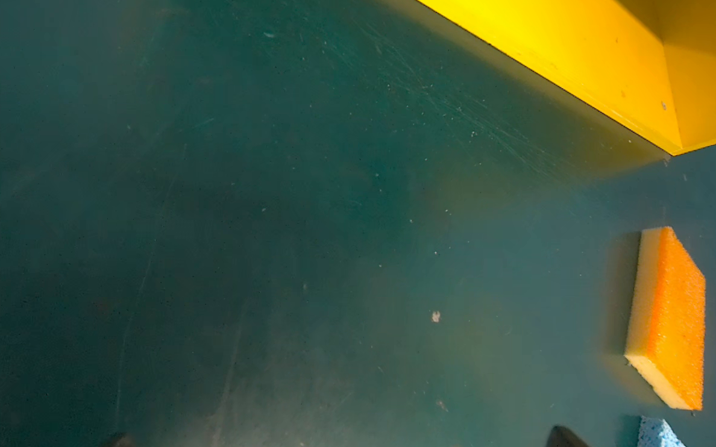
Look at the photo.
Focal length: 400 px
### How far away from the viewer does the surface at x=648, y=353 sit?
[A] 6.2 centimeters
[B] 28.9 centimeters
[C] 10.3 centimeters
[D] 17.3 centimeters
[B]

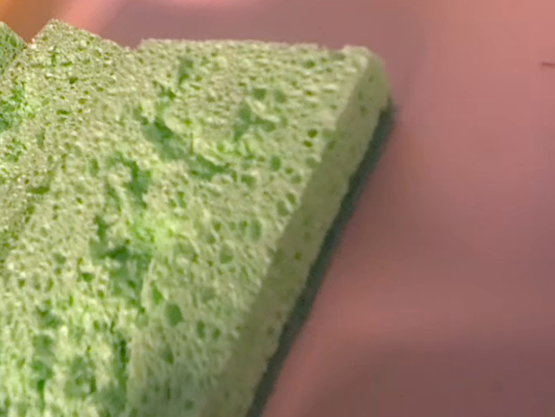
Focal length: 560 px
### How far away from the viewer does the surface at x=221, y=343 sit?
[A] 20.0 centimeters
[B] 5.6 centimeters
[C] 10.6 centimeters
[C]

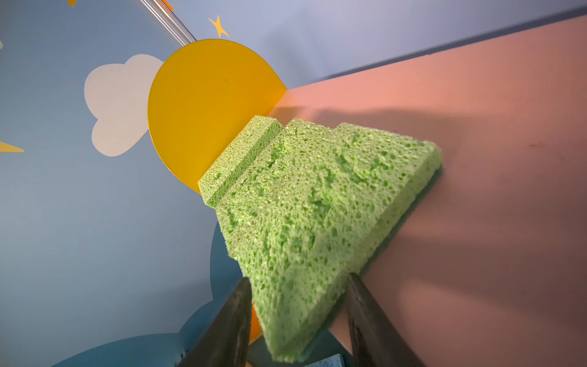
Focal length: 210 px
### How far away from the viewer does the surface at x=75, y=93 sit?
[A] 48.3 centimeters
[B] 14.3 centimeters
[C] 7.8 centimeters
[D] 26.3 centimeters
[A]

